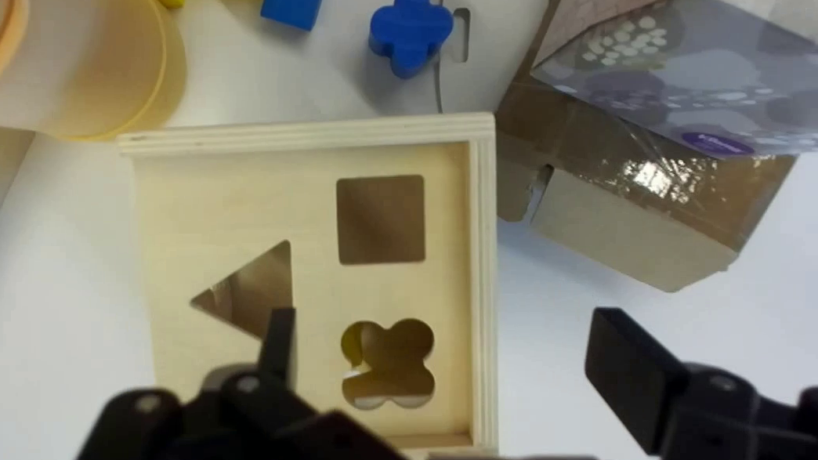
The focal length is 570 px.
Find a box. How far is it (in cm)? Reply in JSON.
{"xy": [327, 219], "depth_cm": 21.9}
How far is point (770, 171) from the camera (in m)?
0.303
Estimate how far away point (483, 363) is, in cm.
23.1
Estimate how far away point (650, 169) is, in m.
0.302
